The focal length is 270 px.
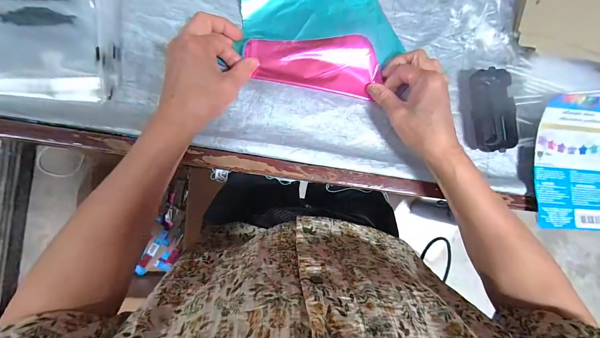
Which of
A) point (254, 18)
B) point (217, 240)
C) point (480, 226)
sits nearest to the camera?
point (480, 226)

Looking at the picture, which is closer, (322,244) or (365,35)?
(322,244)

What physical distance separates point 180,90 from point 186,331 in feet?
0.686

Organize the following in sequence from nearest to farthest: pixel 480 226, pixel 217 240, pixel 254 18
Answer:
pixel 480 226 → pixel 254 18 → pixel 217 240

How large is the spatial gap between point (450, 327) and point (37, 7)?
52.8cm

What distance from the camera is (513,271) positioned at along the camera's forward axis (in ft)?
0.947

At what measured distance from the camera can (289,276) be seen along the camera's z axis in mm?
248

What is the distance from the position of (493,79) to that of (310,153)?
274 mm

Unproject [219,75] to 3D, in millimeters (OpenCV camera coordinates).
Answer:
(-87, -101, 291)

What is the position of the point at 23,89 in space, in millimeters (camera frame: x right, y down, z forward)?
(-311, -90, 302)

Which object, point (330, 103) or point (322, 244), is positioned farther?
point (330, 103)

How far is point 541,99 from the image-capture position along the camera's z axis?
14.28 inches

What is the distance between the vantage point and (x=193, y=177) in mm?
835

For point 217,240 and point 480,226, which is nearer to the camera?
point 480,226

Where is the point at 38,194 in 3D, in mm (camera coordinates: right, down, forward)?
(-927, 92, 953)

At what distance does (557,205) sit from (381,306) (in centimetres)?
33.3

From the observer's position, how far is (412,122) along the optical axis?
0.307m

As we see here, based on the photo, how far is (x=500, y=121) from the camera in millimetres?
371

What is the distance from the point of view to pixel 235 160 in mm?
326

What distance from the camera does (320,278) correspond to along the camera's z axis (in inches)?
9.82

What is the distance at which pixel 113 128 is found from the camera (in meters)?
0.315

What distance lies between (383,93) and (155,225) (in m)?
0.889

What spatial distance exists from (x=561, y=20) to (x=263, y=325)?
0.574 m
